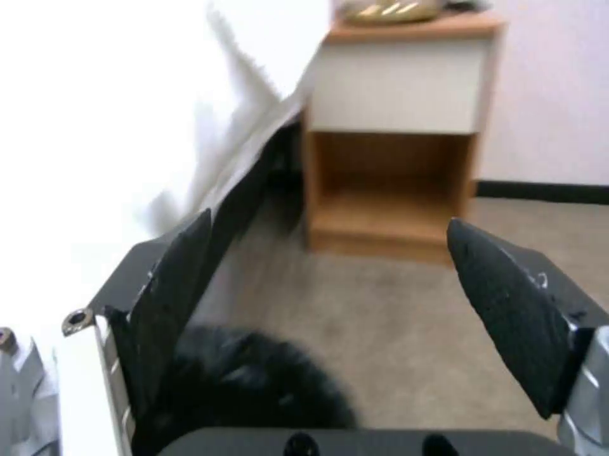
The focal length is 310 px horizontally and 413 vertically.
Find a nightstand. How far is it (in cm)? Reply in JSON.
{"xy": [396, 113], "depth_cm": 68.6}
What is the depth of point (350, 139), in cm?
105.7
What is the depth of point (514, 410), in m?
0.543
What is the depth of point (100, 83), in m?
0.206
